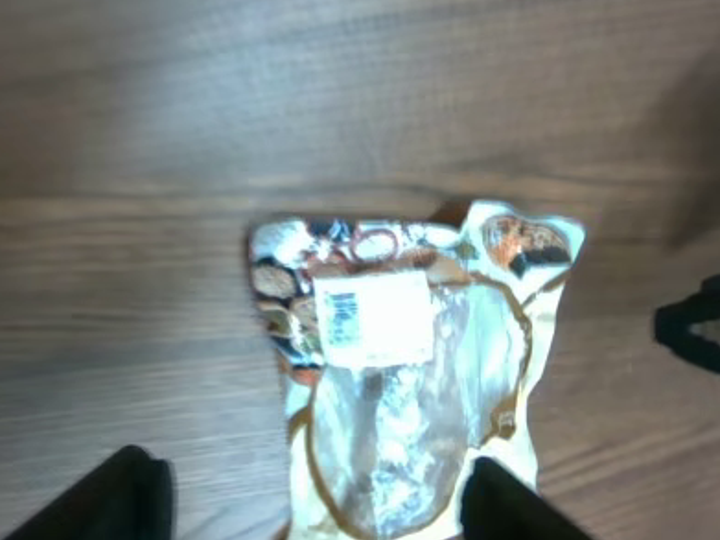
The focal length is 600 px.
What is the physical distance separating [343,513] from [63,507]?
24.7cm

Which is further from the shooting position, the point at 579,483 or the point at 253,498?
the point at 579,483

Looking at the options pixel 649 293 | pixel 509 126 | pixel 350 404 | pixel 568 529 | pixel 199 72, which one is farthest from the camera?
pixel 649 293

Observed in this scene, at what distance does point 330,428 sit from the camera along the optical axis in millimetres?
271

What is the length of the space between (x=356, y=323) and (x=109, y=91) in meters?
0.14

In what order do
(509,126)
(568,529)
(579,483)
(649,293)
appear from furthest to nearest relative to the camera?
(579,483) > (649,293) > (509,126) > (568,529)

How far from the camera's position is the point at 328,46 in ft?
0.83

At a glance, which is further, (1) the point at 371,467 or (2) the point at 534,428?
(2) the point at 534,428

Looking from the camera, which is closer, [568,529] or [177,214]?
[568,529]

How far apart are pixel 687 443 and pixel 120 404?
0.34 m

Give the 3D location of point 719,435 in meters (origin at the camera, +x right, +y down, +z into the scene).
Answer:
(0.225, 0.105, 0.394)

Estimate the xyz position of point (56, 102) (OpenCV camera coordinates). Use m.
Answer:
(-0.119, -0.066, 0.225)

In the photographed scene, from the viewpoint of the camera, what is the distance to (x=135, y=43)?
22.8cm

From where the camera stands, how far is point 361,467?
0.28 metres

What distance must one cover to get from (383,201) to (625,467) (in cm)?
23.4

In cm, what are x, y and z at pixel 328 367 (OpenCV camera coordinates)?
(-1.4, 4.3, 26.1)

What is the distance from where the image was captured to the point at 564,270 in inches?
11.65

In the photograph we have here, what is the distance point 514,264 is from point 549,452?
0.13m

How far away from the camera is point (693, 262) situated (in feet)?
1.15

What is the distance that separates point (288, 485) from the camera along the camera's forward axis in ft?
1.00

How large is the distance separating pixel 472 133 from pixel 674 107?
114mm

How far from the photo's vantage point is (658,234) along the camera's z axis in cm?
33.6

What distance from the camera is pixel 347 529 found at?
30.2cm
